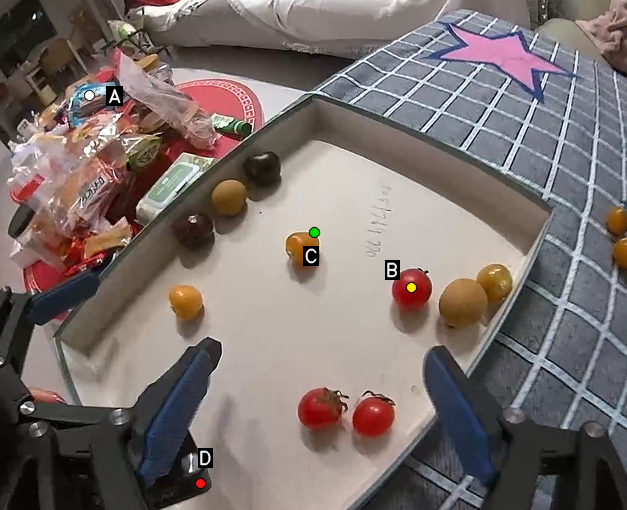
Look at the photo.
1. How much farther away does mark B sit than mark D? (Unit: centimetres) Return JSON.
{"result_cm": 7.8}
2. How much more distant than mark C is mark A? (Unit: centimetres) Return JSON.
{"result_cm": 37.7}
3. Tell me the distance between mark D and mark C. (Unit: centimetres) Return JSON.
{"result_cm": 16.2}
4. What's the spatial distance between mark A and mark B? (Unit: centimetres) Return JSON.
{"result_cm": 86.9}
